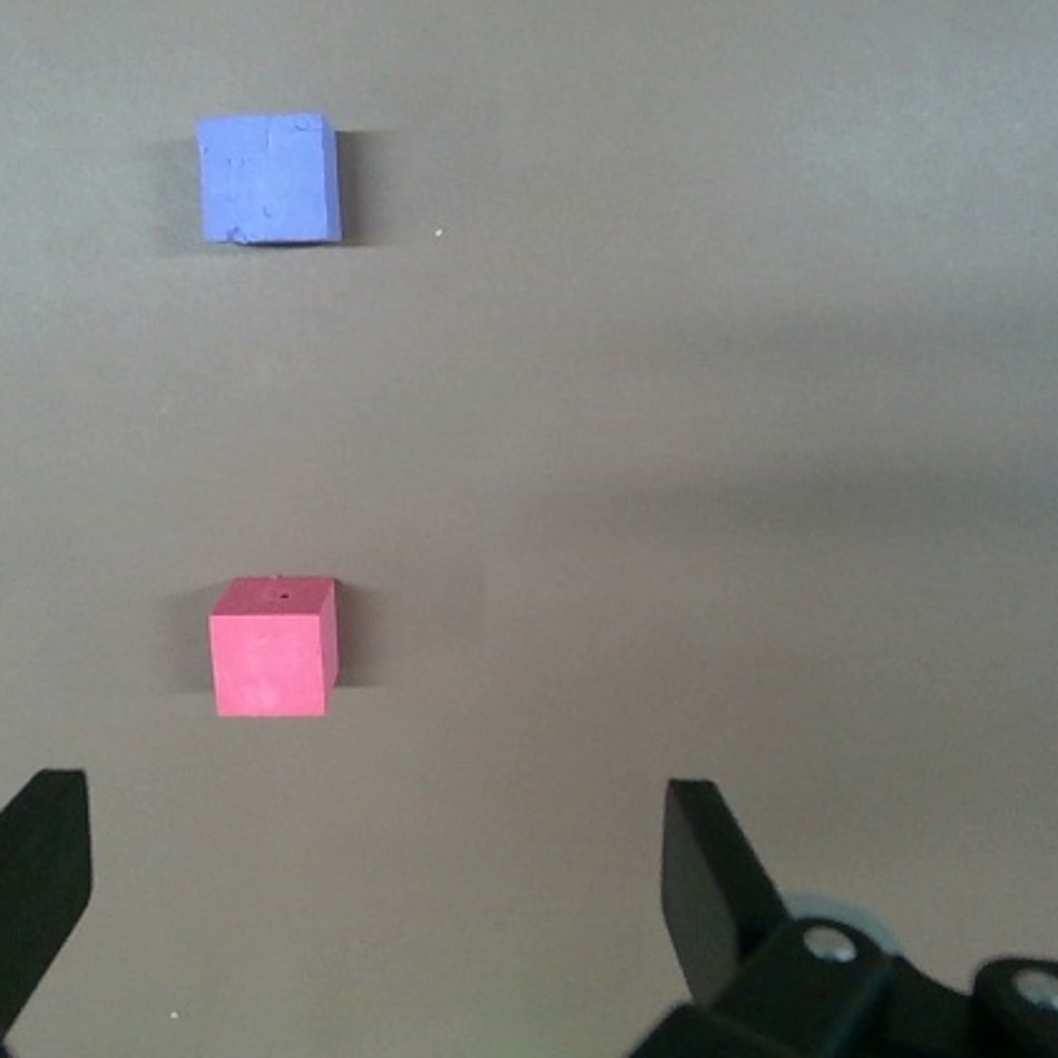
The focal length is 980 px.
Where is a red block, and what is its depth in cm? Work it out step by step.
Position in the image: (272, 624)
Edge pixels: (272, 579), (272, 714)
Size in pixels = 714 - 579 = 135 px
Real size ≈ 7.6 cm
Depth = focal length × real size / size in pixels = 980 × 7.6 / 135 = 55.2 cm
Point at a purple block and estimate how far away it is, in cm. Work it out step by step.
Position in the image: (267, 164)
Edge pixels: (203, 182), (339, 177)
Size in pixels = √((339 - 203)² + (182 - 177)²) = 136 px
Real size ≈ 6.6 cm
Depth = focal length × real size / size in pixels = 980 × 6.6 / 136 = 47.6 cm
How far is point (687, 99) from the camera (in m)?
0.51
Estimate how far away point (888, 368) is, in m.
0.54
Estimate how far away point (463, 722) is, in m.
0.59
